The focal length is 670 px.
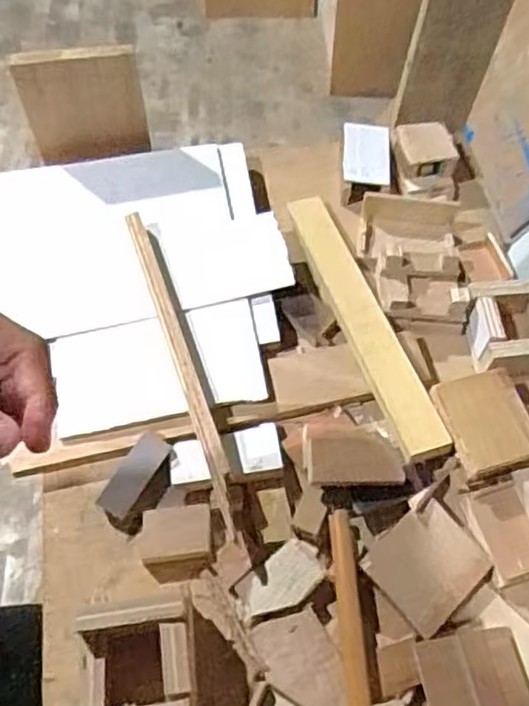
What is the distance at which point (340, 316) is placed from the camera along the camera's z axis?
692 mm

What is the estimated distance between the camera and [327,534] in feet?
1.960

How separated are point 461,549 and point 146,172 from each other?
52.9 cm

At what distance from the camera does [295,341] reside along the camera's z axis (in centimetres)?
71.6

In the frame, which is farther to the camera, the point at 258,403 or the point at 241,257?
the point at 241,257

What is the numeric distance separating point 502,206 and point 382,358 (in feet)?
3.217

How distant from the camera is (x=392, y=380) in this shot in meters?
0.634

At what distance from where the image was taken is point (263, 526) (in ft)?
1.979

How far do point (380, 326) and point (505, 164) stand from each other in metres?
1.011

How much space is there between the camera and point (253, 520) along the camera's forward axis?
606 mm

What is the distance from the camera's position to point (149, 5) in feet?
6.945

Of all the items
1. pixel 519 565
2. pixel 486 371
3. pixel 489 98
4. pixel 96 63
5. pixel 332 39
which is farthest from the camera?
pixel 332 39

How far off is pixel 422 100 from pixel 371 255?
0.223 m

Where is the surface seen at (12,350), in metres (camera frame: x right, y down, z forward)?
(-0.114, -0.001, 0.313)

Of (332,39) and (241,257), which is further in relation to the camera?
(332,39)

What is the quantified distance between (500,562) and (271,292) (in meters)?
0.333

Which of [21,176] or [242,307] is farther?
[21,176]

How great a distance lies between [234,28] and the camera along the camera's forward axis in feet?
6.688

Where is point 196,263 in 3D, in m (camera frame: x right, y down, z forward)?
(-0.073, -0.097, 0.723)

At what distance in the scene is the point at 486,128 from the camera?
156.3 cm

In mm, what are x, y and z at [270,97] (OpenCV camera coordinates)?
(18, -766, 1989)

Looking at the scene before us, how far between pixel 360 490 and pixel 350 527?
4.1 cm

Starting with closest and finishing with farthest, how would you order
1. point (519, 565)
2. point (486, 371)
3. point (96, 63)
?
point (519, 565) < point (486, 371) < point (96, 63)
